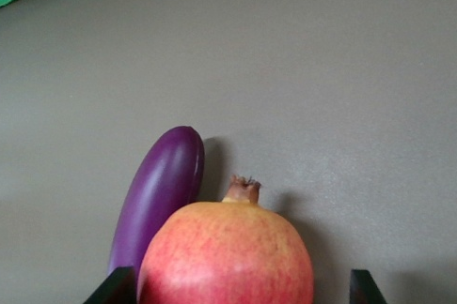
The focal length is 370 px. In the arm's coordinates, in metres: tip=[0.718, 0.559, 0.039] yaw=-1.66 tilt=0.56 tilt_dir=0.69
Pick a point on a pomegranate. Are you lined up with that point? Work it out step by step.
Pomegranate: pixel (225, 284)
Where the gripper would land: (246, 277)
Error right in the picture ≈ 0.006 m (measured in the arm's xy plane; from this camera angle, the point appears left of the landing spot)
Error up in the picture ≈ 0.000 m
Picture right, in the arm's axes = (cos(yaw), sin(yaw)) = (cos(-1.66), sin(-1.66)) = (-0.089, -0.996)
Picture up, in the arm's axes = (-sin(yaw), cos(yaw)) = (0.996, -0.089)
Move = error right · picture right + error up · picture up = 0.006 · (-0.089, -0.996) + 0.000 · (0.996, -0.089) = (-0.001, -0.006) m
Goal = tip + move = (0.718, 0.559) + (-0.001, -0.006) = (0.717, 0.553) m
Distance to move = √((-0.001)² + (-0.006)²) = 0.006 m
Lined up (within 0.02 m)? 0.006 < 0.02, so yes
